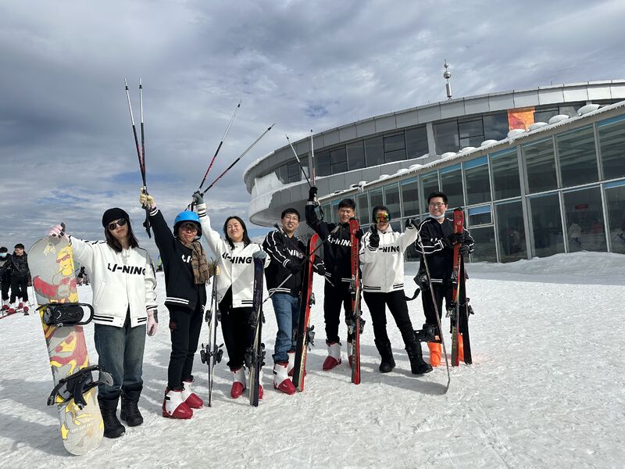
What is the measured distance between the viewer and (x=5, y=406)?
3.88 metres

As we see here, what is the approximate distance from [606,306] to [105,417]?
7.44m

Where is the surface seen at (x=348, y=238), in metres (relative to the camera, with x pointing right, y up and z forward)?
(0.41, -0.05, 4.42)

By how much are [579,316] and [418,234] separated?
365 centimetres

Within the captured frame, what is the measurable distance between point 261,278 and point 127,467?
5.87 ft

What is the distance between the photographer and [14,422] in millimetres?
3469

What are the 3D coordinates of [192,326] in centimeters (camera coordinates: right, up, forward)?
(-109, -83, 351)

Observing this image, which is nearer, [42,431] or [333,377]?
[42,431]

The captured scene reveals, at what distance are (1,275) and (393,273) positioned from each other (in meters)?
12.4

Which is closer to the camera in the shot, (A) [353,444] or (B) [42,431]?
(A) [353,444]

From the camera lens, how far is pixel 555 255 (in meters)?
12.9

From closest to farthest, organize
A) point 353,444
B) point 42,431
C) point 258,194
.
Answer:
point 353,444 < point 42,431 < point 258,194

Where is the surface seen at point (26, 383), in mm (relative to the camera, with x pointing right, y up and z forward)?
(-3458, -1802, 4684)

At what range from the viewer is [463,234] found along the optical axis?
418 centimetres

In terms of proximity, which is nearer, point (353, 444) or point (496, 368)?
point (353, 444)

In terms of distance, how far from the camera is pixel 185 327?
3395 millimetres

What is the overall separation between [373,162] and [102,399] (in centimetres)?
2750

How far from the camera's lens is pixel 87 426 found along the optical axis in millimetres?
2859

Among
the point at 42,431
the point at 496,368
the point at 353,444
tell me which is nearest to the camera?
the point at 353,444

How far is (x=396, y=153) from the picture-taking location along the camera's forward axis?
28422 mm

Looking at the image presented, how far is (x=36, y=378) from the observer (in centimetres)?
486

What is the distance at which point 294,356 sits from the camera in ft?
13.8

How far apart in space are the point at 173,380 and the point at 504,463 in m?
2.61
